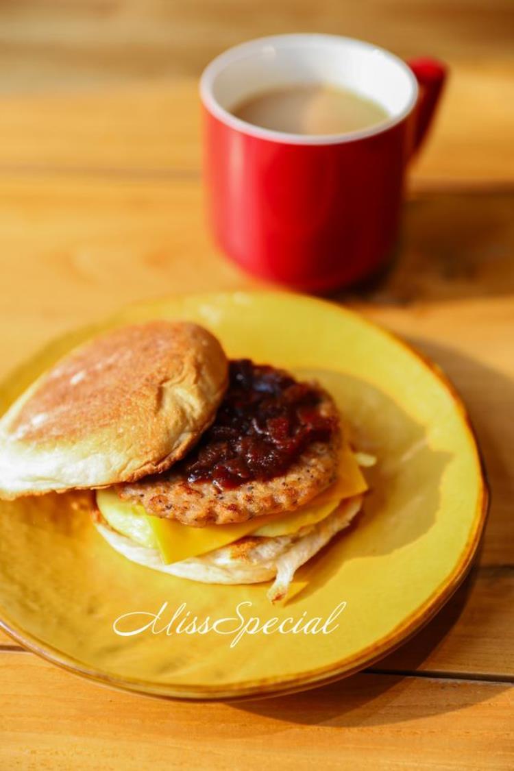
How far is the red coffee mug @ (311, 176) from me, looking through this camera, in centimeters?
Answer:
It's 55.5 centimeters away.
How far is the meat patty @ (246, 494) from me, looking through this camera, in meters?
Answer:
Depth: 0.450 meters.
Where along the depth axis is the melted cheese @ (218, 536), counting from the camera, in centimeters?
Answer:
The camera is 45.6 centimeters from the melted cheese @ (218, 536).
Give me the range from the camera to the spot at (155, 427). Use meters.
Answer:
Somewhere near 0.448 meters.
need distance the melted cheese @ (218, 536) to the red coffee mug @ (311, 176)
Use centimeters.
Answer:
Around 18.1 centimeters.
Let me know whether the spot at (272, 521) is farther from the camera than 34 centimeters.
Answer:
yes
